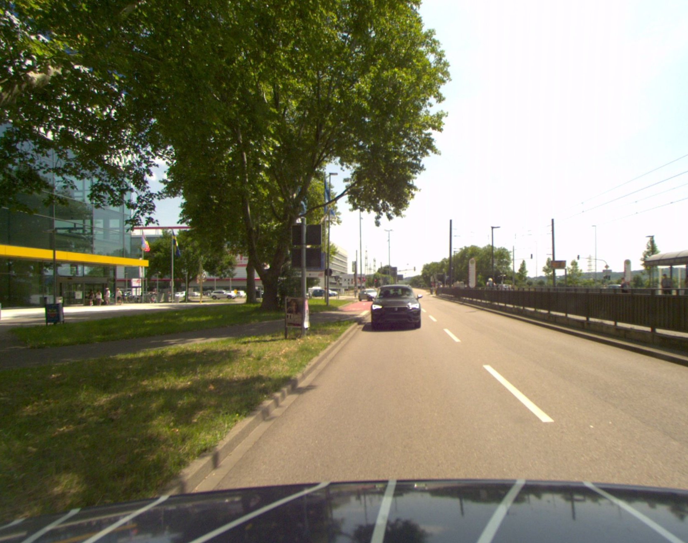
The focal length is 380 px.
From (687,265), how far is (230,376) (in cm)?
2758

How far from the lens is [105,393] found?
5967 mm

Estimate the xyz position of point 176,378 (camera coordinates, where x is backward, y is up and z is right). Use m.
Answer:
(-6.76, -1.82, -2.75)

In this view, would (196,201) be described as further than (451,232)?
No

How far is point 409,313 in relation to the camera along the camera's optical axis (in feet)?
45.1

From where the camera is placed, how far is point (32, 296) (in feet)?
188

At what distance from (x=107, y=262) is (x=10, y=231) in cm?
1677

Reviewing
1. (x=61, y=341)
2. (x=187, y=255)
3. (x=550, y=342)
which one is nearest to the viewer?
(x=550, y=342)

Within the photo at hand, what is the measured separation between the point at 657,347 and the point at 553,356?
200 cm

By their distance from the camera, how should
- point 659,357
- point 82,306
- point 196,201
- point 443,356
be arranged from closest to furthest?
point 659,357
point 443,356
point 196,201
point 82,306

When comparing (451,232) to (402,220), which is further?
(451,232)

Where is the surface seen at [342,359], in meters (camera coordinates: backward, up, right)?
(-8.92, -2.07, 0.04)

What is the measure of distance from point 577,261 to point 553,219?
131 feet

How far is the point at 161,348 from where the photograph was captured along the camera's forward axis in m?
11.6

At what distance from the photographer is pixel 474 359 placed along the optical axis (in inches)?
319

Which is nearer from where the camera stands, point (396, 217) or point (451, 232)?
point (396, 217)

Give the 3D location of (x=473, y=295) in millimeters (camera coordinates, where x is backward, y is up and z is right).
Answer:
(-26822, -1753, 9695)

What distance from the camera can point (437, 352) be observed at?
924 centimetres

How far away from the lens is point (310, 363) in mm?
7892

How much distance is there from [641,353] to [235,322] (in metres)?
14.9

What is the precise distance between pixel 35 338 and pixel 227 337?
6.90 metres

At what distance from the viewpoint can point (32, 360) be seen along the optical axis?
34.7 ft

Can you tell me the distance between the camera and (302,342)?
10.7 m
